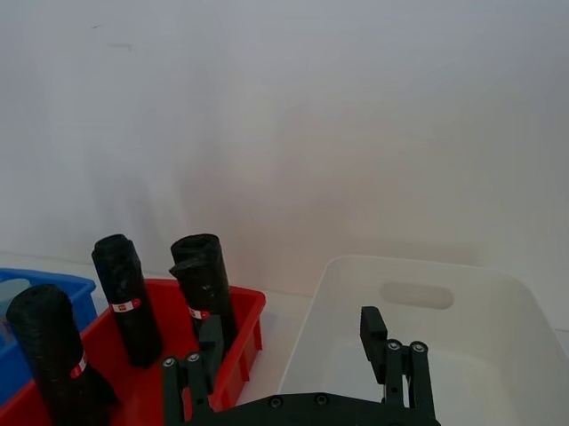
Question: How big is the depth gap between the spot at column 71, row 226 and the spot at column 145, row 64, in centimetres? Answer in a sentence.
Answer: The spot at column 71, row 226 sits 16.1 cm further back.

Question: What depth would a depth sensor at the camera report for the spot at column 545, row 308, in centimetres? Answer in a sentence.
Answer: It's 42.1 cm away.

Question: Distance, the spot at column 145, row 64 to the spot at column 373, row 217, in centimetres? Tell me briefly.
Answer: 34.5 cm

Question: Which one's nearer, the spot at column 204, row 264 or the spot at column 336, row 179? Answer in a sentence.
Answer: The nearer one is the spot at column 204, row 264.

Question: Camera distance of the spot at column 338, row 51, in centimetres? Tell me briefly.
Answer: About 36.9 cm.

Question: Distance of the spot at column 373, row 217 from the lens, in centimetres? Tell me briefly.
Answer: Approximately 43.5 cm.

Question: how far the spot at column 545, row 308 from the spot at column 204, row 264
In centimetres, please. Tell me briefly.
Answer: Close to 40.9 cm.

